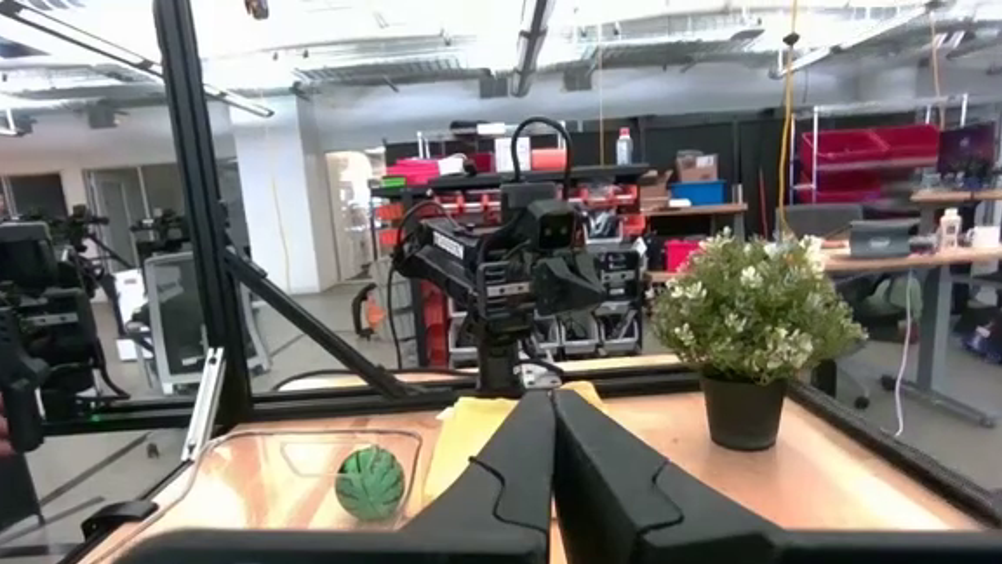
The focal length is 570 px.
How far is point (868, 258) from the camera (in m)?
2.284
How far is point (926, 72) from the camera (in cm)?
429.5
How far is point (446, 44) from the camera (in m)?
4.269
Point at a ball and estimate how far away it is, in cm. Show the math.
Position in the image: (373, 477)
Endpoints: (354, 515), (386, 451)
Size in pixels = sqrt((386 - 354)^2 + (515 - 451)^2) = 72 px
Real size: about 5.9 cm
Distance = focal length * real size / size in pixels = 570 * 5.9 / 72 = 46.7 cm
